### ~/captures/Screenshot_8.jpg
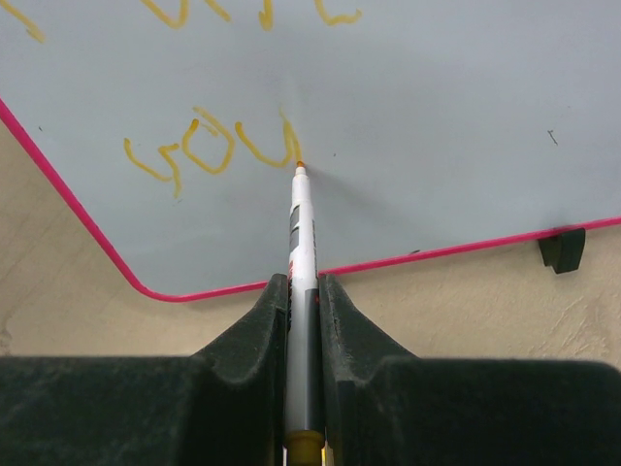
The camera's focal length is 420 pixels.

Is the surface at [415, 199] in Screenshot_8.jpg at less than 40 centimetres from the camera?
Yep

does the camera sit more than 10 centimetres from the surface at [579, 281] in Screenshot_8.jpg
Yep

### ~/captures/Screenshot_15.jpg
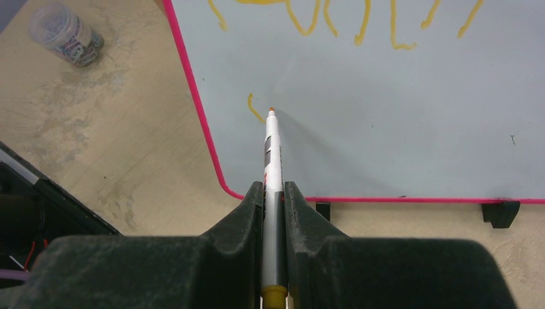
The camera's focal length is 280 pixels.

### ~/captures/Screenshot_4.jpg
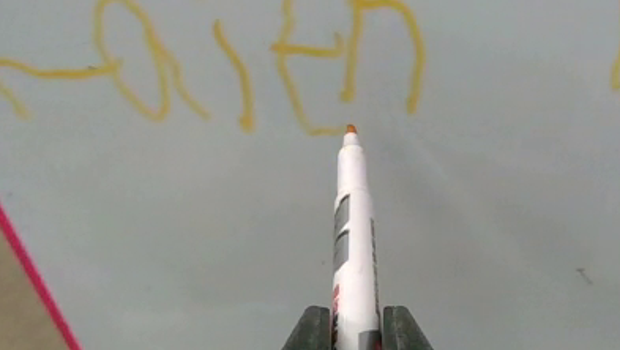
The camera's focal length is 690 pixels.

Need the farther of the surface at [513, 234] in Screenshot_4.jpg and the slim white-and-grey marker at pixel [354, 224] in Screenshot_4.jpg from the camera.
surface at [513, 234] in Screenshot_4.jpg

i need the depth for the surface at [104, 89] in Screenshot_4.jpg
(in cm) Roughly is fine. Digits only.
25

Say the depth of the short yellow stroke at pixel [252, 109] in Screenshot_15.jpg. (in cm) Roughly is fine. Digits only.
22

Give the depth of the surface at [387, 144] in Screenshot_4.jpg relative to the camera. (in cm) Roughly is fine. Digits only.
24

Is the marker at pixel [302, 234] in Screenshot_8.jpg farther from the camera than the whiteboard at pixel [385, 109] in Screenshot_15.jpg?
Nope

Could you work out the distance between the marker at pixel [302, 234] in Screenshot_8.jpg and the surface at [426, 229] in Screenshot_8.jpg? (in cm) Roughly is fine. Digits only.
10

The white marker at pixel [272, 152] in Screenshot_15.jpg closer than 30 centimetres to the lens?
Yep

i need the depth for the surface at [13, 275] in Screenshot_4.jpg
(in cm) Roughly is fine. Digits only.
43

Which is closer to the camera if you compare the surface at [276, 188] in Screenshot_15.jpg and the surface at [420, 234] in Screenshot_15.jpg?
surface at [276, 188] in Screenshot_15.jpg

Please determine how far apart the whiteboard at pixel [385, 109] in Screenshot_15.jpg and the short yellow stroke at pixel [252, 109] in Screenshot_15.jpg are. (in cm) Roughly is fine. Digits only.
10

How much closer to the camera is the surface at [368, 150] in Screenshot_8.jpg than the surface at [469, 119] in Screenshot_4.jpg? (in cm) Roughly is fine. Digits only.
3

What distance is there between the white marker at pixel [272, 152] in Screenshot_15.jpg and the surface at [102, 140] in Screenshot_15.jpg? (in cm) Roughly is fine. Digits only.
29

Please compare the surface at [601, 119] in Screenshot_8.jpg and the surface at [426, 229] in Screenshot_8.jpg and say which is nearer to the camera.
surface at [601, 119] in Screenshot_8.jpg

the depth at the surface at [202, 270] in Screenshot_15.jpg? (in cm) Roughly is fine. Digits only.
4

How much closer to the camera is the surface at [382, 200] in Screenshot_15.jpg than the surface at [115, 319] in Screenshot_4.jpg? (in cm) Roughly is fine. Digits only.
5

